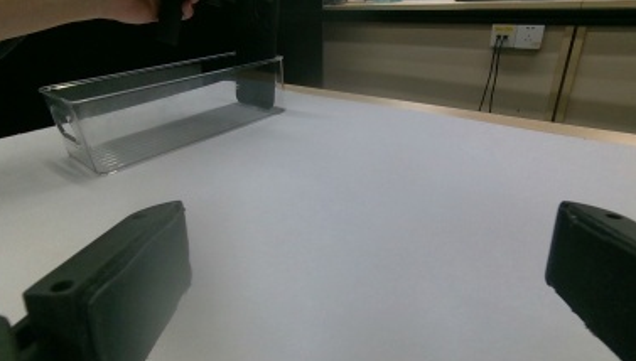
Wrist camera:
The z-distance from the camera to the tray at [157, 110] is 38.5 cm.
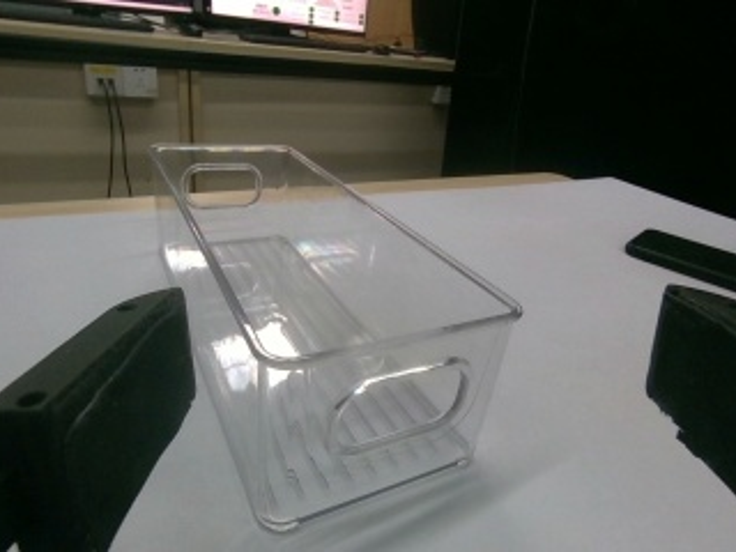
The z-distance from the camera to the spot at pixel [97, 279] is 32.2 cm.
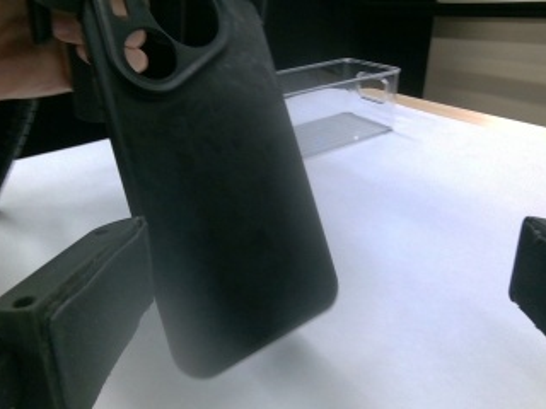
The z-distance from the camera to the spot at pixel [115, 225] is 8.8 cm.
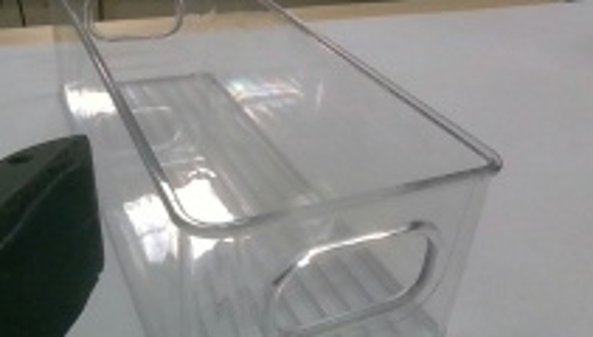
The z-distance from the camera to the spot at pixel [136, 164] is 17.9 cm.
